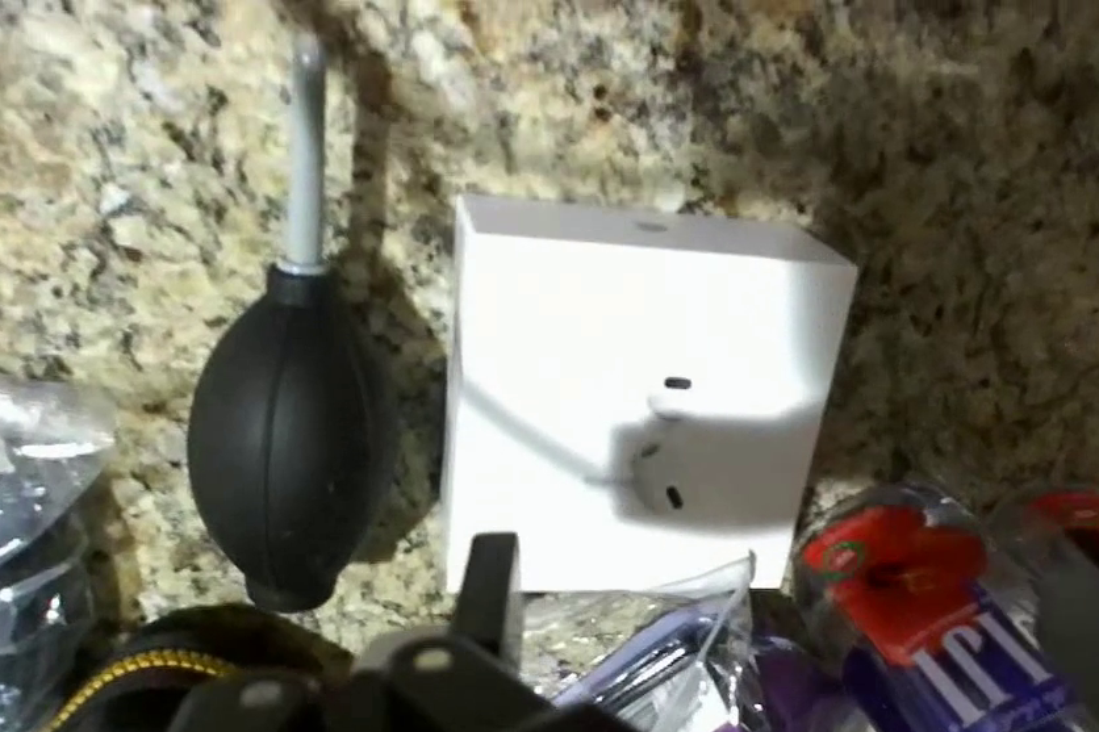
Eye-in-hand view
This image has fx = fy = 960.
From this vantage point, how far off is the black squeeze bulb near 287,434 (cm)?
around 23.8 cm
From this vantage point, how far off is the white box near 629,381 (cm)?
around 24.9 cm
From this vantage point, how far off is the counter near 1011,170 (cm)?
around 29.8 cm
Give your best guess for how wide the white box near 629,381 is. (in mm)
around 103 mm
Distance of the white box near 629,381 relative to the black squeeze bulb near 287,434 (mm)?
around 86 mm
